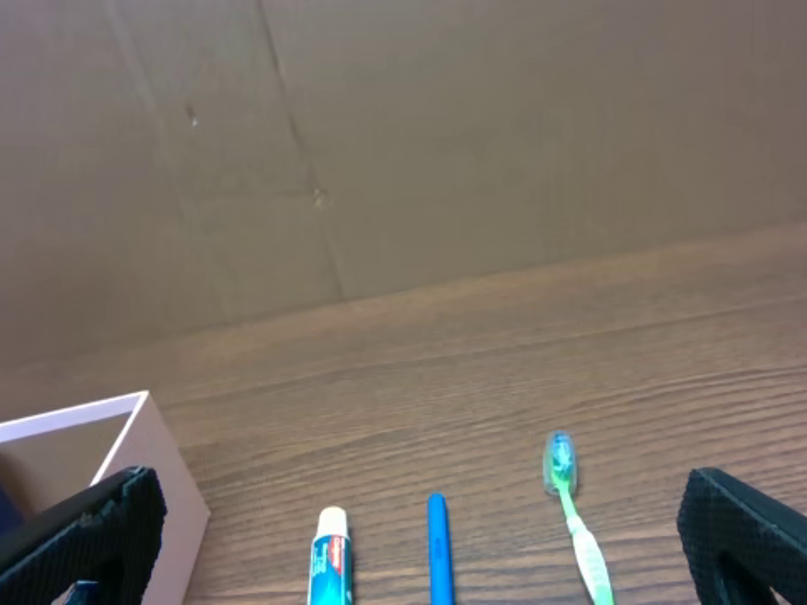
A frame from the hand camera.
After a 180-degree roll of the camera about its lens axis, is the green toothbrush at 559,461 pictured to the left or right of the toothpaste tube at 330,548?

Left

Would pushing the toothpaste tube at 330,548 to the right, as seen from the camera, move it toward the green toothbrush at 559,461?

Yes

